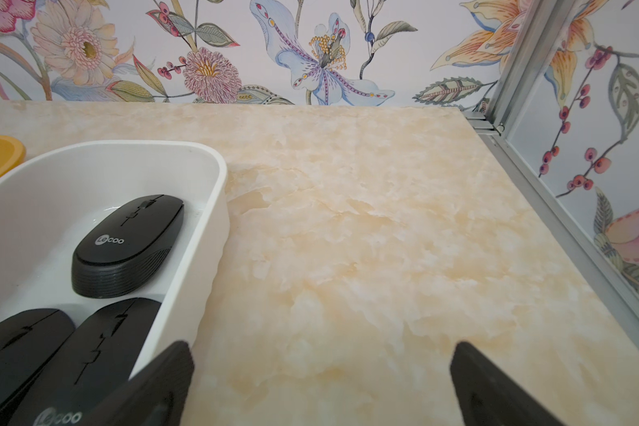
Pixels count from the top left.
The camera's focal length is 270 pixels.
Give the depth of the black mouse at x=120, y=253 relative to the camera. 196 millimeters
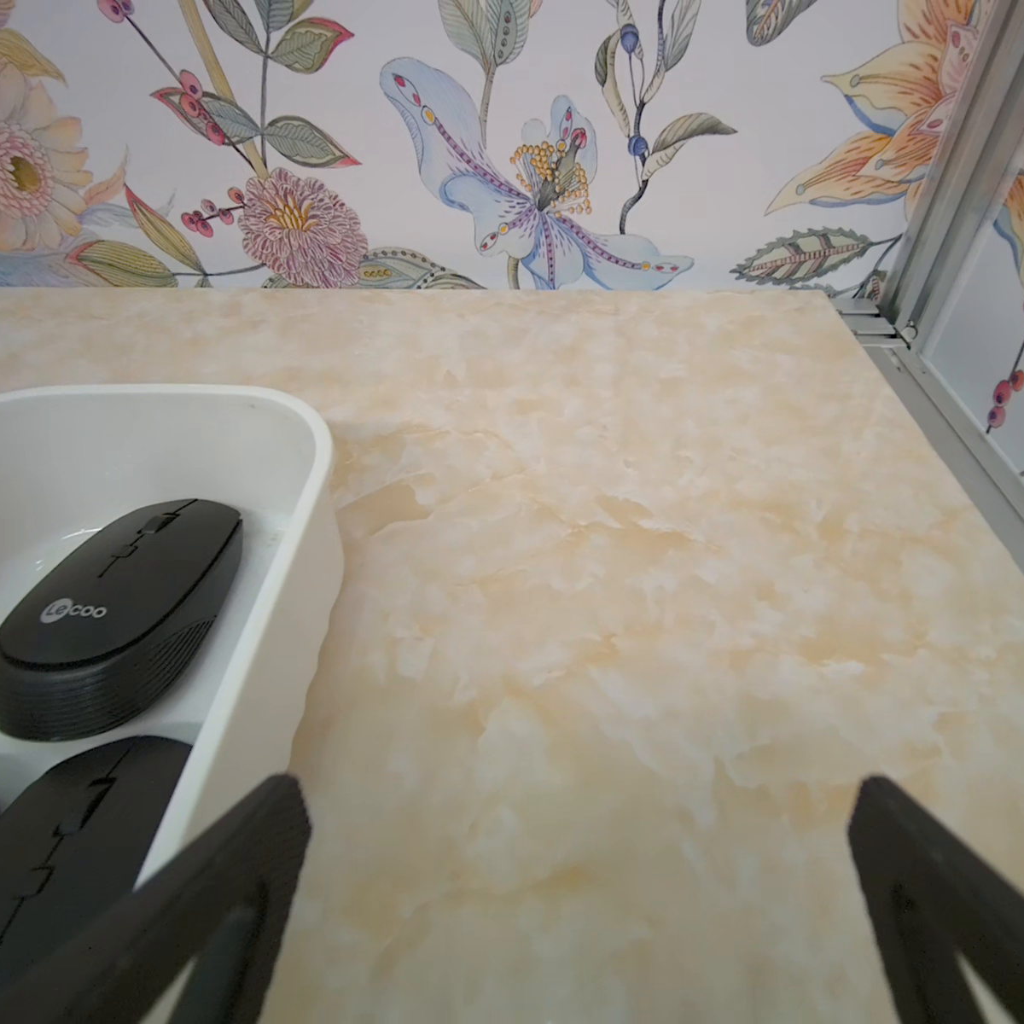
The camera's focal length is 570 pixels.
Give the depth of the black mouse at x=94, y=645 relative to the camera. 187 millimeters
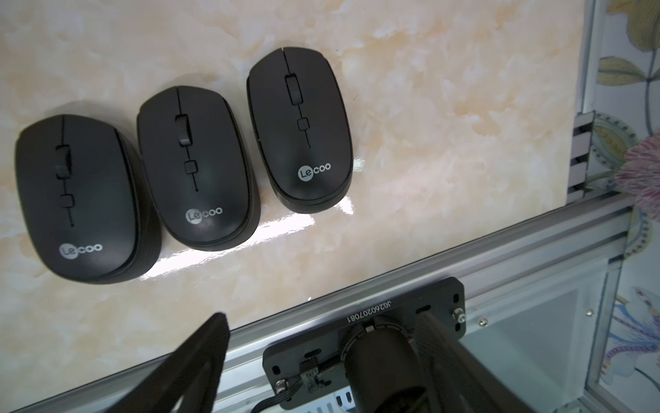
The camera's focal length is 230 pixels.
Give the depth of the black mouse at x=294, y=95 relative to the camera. 133 millimeters
